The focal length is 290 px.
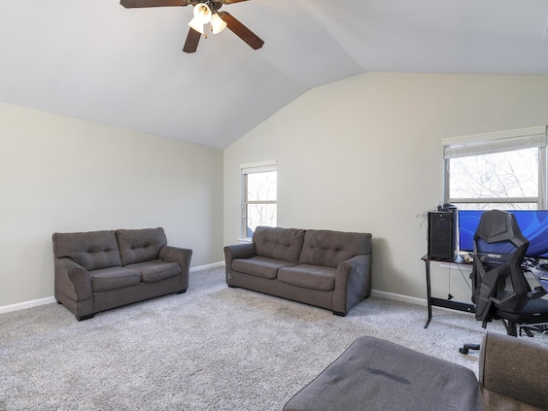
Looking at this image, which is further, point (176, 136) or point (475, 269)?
point (176, 136)

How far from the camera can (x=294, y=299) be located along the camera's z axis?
3.58m

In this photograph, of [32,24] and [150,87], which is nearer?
[32,24]

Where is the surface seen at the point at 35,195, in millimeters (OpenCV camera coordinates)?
(-2832, -116, 3409)

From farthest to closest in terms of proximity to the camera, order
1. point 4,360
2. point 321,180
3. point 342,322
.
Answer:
point 321,180 > point 342,322 > point 4,360

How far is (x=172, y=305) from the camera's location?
11.4 feet

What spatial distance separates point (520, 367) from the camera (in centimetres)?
123

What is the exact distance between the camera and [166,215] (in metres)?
4.77

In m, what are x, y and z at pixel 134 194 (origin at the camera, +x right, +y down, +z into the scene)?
(-2.10, -0.16, 4.36)

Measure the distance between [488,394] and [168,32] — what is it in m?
3.64

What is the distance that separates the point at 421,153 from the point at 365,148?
2.28ft

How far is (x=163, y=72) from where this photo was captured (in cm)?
344

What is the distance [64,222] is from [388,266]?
4181mm

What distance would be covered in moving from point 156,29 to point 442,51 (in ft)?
9.10

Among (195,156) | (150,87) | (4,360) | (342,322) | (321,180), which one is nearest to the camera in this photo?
(4,360)

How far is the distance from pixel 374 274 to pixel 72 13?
429 cm

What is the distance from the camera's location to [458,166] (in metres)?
3.42

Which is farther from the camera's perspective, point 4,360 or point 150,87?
point 150,87

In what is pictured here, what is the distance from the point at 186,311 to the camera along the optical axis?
130 inches

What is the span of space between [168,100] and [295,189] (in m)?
2.26

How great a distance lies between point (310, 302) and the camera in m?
3.43

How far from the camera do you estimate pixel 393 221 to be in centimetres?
376

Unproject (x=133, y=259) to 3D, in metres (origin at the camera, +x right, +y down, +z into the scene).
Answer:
(-1.90, 0.74, 3.92)
